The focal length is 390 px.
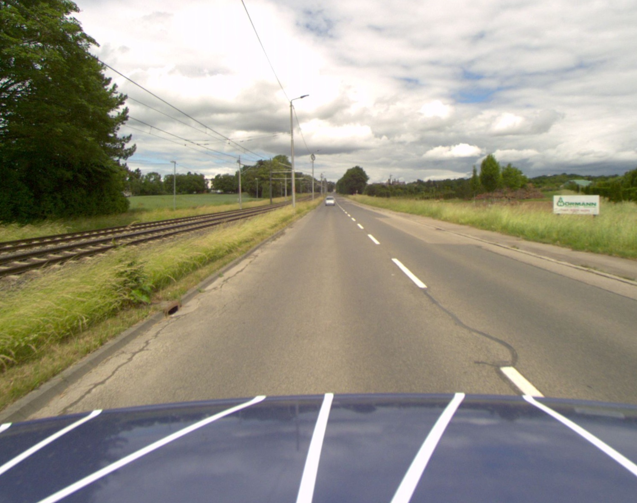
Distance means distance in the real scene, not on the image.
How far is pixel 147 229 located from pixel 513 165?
46.4 metres

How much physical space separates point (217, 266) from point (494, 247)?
8.49m

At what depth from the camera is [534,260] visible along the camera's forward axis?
988 centimetres

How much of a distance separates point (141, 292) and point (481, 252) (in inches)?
375

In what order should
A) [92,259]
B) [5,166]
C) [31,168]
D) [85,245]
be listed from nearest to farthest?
[92,259] < [85,245] < [5,166] < [31,168]

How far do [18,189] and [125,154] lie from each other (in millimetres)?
16246

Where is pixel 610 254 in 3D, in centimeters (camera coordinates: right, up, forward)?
(723, -5, 941)

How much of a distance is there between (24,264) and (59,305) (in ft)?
30.7

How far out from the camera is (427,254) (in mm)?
10911

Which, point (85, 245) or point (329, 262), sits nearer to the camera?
point (329, 262)

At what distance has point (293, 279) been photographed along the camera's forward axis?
8.10 m

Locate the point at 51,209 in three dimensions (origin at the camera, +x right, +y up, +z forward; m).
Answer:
(-19.16, 3.10, 28.28)

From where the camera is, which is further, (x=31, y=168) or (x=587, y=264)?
(x=31, y=168)

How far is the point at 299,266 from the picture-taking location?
956cm

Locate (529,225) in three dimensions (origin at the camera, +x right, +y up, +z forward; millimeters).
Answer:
(8183, 1016, 14717)

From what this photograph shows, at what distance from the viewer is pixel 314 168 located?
6041 cm

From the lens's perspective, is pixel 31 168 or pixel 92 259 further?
pixel 31 168

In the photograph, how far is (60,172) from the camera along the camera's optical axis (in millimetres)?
27486

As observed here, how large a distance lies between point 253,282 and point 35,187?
27024mm

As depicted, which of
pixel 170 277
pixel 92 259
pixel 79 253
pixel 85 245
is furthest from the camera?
pixel 85 245

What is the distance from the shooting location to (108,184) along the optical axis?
31697 mm

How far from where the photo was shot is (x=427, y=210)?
28821mm

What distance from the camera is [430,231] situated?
58.7 ft
